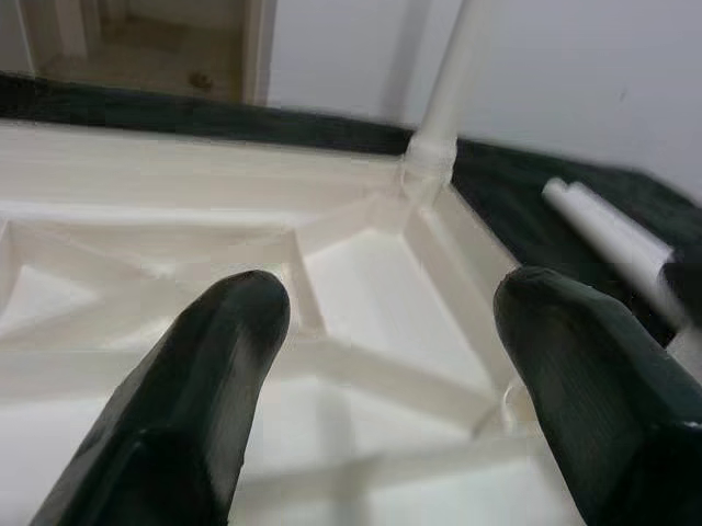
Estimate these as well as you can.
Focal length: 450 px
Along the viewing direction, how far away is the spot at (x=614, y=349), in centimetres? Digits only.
6.5
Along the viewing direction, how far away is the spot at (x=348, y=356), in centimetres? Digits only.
22.9
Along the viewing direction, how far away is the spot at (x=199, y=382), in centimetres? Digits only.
6.1
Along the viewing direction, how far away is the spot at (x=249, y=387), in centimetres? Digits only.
7.8
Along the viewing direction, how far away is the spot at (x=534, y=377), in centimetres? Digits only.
8.3
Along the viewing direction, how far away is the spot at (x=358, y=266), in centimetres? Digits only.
32.8
